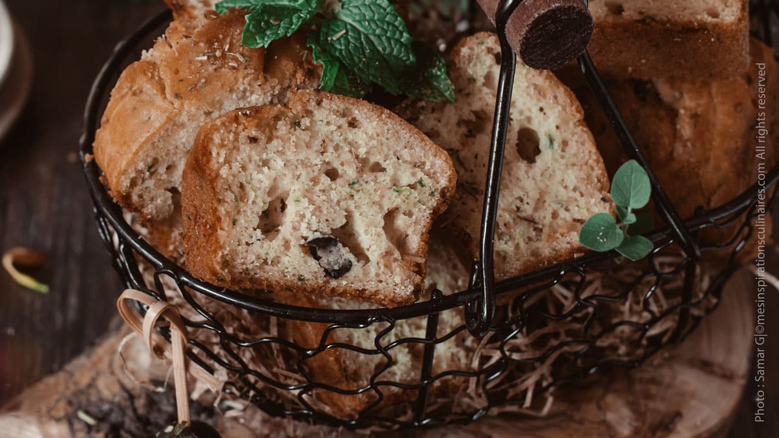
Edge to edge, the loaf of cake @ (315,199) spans 8.7 centimeters.
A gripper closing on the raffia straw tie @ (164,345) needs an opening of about 2.4 centimeters.
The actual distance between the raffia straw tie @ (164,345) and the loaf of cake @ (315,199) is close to 8.7 centimeters.
